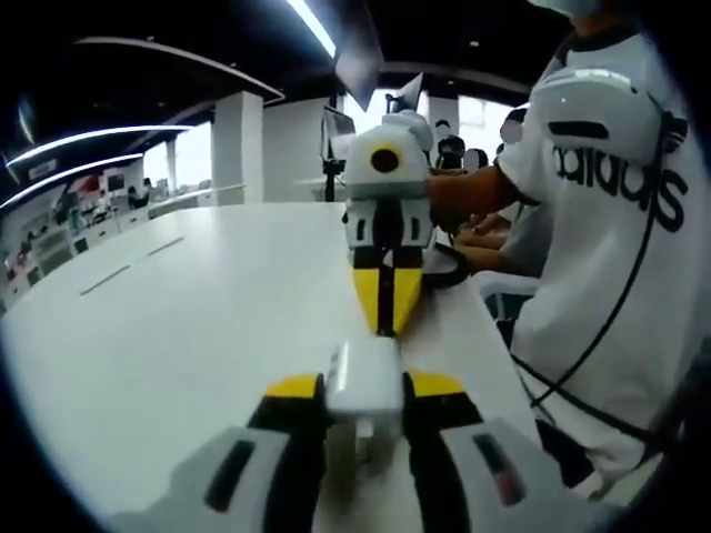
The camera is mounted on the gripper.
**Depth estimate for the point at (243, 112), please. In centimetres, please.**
330.7 cm

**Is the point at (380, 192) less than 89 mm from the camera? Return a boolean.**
False

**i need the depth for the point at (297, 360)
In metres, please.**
0.150 m

